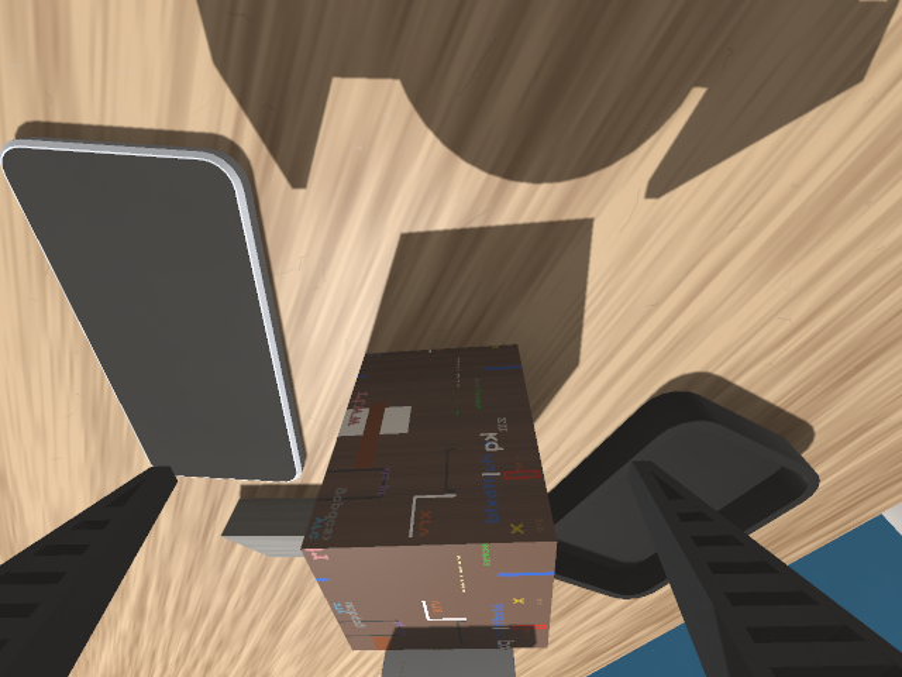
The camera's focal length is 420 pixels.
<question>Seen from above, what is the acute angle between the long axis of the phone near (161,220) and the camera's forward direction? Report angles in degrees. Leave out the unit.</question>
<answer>2</answer>
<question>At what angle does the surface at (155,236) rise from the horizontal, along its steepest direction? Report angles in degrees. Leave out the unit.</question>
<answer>0</answer>
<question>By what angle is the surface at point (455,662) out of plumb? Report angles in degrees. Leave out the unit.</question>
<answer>12</answer>
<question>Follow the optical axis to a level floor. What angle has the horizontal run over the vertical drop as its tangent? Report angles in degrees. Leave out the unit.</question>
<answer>33</answer>
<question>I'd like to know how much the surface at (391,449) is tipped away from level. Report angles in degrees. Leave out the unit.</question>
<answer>90</answer>
